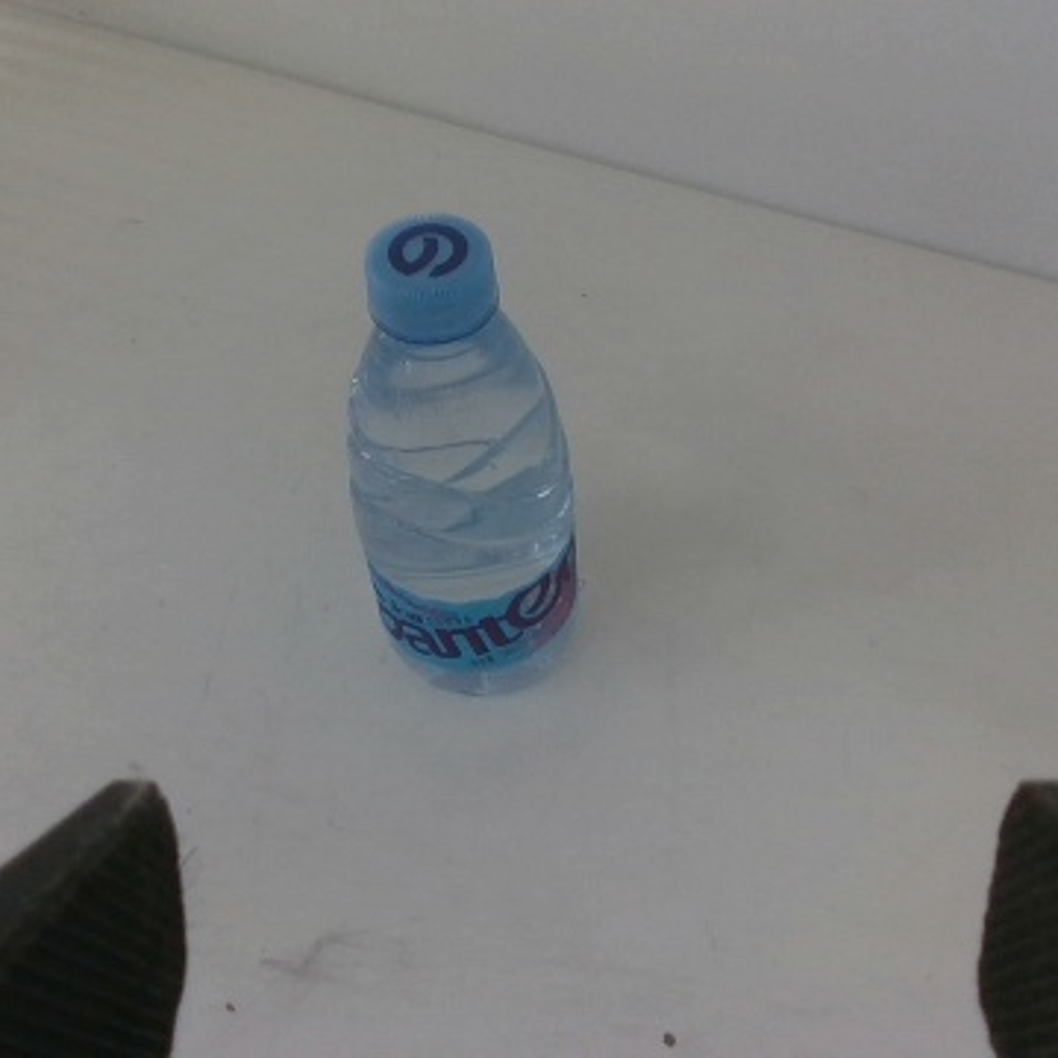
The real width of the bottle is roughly 0.059 m.
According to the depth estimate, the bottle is 0.335 m from the camera.
